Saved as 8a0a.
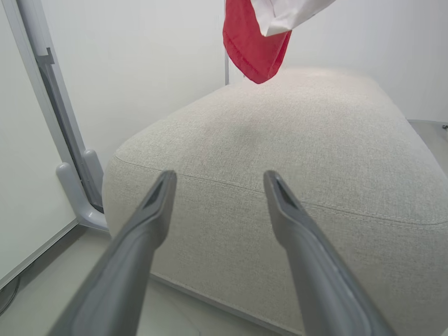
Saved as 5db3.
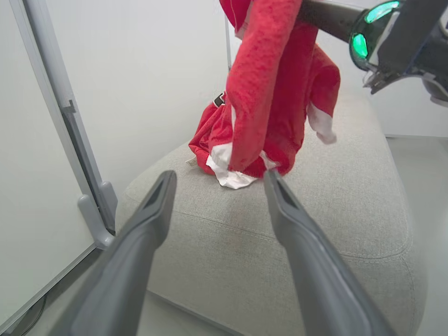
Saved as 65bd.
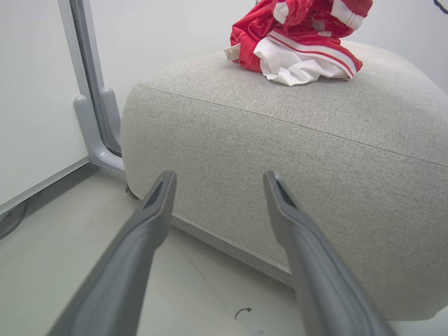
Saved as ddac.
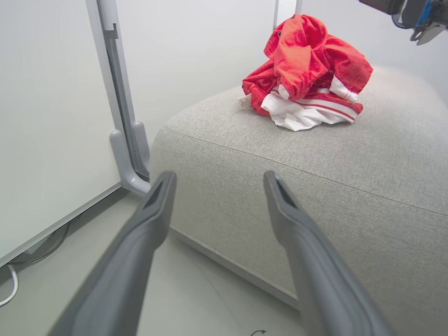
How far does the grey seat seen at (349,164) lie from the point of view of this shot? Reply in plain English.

From the viewpoint of this photo, the grey seat seen at (349,164) is 288 mm away.

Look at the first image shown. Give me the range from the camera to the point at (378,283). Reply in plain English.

The distance between the lens and the point at (378,283) is 239 mm.

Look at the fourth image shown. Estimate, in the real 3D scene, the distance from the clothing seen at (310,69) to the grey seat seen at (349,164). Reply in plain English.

In the real scene, the clothing seen at (310,69) and the grey seat seen at (349,164) are separated by 150 mm, point to point.

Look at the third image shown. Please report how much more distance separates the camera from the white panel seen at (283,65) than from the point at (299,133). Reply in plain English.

Along the optical axis, the white panel seen at (283,65) is offset behind the point at (299,133) by 61 mm.

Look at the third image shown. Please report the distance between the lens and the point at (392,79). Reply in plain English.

The camera is separated from the point at (392,79) by 347 mm.

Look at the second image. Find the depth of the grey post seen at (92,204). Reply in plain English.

The distance between the camera and the grey post seen at (92,204) comes out to 685 mm.

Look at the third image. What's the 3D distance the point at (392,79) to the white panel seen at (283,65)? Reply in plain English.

As the crow flies, the point at (392,79) to the white panel seen at (283,65) is 185 mm.

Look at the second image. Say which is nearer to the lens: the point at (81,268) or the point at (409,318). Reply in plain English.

Of the two, the point at (81,268) and the point at (409,318), the one nearest the camera is the point at (409,318).

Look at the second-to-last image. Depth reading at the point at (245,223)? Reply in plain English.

The depth at the point at (245,223) is 333 mm.

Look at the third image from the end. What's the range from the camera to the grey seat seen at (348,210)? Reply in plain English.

The depth of the grey seat seen at (348,210) is 327 mm.

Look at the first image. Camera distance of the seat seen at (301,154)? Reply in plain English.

Relative to the camera, the seat seen at (301,154) sits at a depth of 312 mm.

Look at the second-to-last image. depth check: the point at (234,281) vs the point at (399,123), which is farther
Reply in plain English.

Of the point at (234,281) and the point at (399,123), the camera is farther from the point at (234,281).

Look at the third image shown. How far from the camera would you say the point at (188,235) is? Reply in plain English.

Looking through the camera, the point at (188,235) is about 524 mm away.

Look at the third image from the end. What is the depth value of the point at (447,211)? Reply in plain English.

From the lens, the point at (447,211) is about 771 mm away.

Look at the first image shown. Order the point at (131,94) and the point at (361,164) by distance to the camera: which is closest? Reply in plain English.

In the comparison between the point at (131,94) and the point at (361,164), the closer to the camera is the point at (361,164).

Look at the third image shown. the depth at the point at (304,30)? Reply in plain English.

The point at (304,30) sits 310 mm from the camera.

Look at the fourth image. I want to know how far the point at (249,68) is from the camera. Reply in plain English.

The distance between the lens and the point at (249,68) is 1203 mm.

